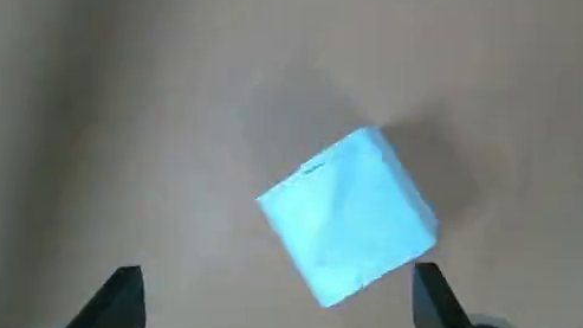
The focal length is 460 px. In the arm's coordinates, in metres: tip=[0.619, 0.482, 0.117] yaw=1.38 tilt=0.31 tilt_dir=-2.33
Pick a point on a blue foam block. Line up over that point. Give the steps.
Blue foam block: at (350, 214)
Going straight down, the gripper lands at: (320, 233)
Offset right in the image ≈ 0.015 m
Offset up in the image ≈ 0.009 m
Image right, in the arm's axes = (cos(yaw), sin(yaw)) = (cos(1.38), sin(1.38)) = (0.190, 0.982)
Image up, in the arm's axes = (-sin(yaw), cos(yaw)) = (-0.982, 0.190)
Move = offset right * image right + offset up * image up = 0.015 * (0.190, 0.982) + 0.009 * (-0.982, 0.190) = (-0.006, 0.016) m
Target = tip + move = (0.619, 0.482) + (-0.006, 0.016) = (0.613, 0.498) m
Distance to move = sqrt((-0.006)^2 + 0.016^2) = 0.017 m
Lined up before the move (within 0.02 m)? 0.017 < 0.02, so yes
